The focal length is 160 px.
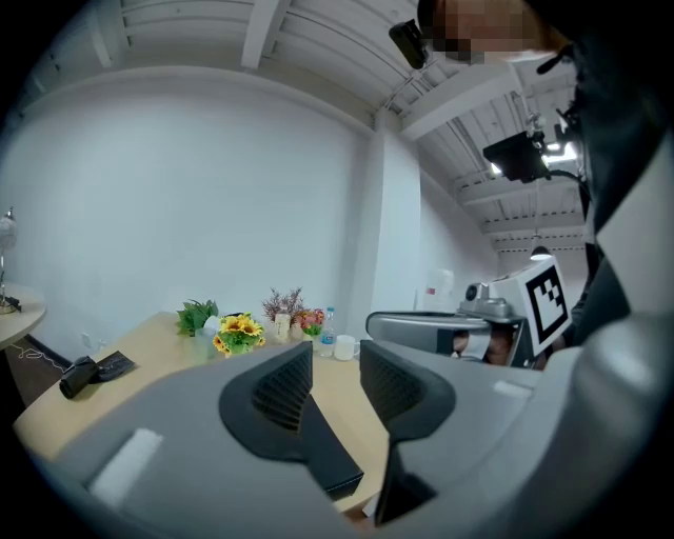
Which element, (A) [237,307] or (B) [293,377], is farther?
(A) [237,307]

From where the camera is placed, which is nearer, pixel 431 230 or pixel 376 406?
pixel 376 406

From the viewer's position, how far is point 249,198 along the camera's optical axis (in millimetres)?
912

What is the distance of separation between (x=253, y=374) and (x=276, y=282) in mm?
1021

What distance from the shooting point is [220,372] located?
0.192ft

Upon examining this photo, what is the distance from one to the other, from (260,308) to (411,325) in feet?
3.442

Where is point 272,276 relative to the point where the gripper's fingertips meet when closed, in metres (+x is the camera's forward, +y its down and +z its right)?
(0.891, -0.001, -0.435)

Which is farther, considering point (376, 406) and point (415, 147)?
point (415, 147)

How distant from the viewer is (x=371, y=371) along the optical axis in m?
0.096

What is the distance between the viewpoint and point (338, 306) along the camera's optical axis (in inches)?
48.73

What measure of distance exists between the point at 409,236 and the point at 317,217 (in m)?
0.772

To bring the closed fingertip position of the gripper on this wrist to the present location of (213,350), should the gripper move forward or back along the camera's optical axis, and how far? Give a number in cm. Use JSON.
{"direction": "forward", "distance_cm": 33.8}

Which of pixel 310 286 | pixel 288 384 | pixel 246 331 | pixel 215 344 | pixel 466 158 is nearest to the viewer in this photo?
pixel 288 384

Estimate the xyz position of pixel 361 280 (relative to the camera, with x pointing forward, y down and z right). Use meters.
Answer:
(1.207, 0.093, 0.189)

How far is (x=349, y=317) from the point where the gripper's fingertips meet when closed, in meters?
1.206

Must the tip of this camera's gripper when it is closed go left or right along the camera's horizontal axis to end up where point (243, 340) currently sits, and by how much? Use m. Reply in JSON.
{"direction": "left", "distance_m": 0.316}

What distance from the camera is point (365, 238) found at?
1.244 metres

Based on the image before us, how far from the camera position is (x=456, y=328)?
9.7 centimetres

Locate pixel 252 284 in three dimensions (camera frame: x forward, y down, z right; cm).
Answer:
(94.1, 10.4, -54.2)

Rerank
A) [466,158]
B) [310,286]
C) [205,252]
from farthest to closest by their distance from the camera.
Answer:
[466,158] → [310,286] → [205,252]

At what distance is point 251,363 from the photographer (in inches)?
2.82

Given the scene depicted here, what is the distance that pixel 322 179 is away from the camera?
3.841 feet

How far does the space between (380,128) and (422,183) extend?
92.2 centimetres

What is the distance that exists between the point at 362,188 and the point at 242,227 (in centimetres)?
106.3

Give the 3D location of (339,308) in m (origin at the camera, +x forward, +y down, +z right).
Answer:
(1.241, 0.324, 0.019)

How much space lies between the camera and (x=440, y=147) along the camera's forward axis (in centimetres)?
159.2

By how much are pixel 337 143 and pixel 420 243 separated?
54.50 inches
